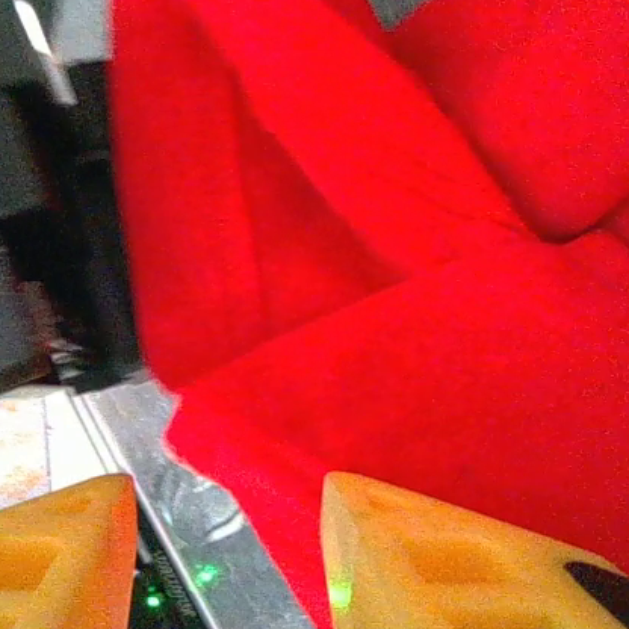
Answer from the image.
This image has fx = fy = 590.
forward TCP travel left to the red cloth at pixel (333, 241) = 0.037 m
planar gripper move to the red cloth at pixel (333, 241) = Right by 0.020 m; up by 0.029 m
